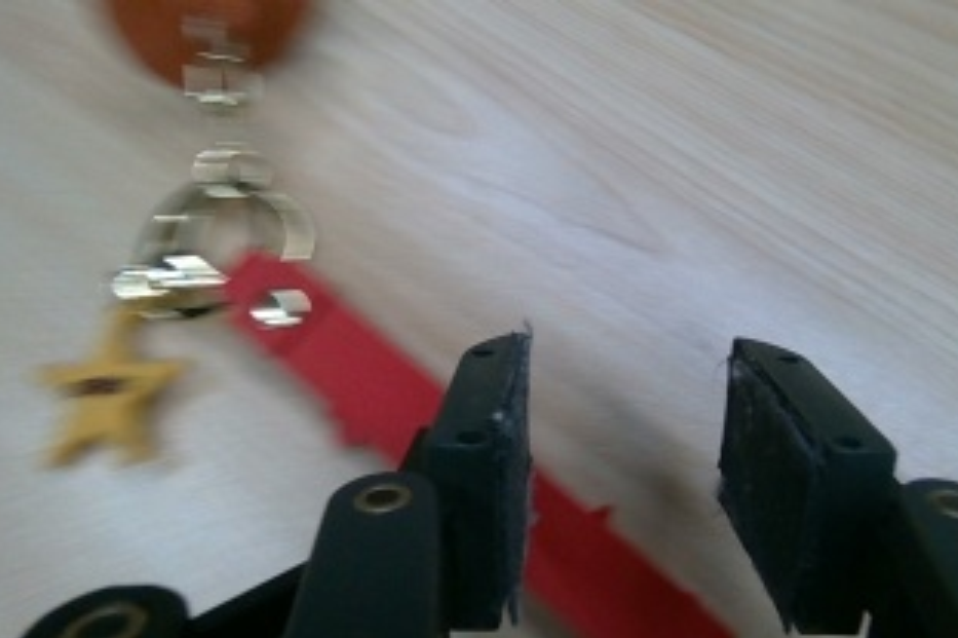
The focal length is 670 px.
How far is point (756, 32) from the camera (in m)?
0.151
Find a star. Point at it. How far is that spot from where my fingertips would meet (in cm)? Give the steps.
Where the fingertips would meet: at (624, 408), depth ≈ 11.2 cm
Star: at (112, 386), depth ≈ 12.9 cm
Forward = object depth − fingertip depth = 12.9 − 11.2 = 1.7 cm
Right of the fingertips ≈ -9.8 cm
Down from the fingertips ≈ -0.3 cm
Total distance = √(forward² + right² + down²) = √(1.7² + (-9.8)² + (-0.3)²) = 10.0 cm
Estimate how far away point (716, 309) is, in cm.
13.2
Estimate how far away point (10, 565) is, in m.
0.119
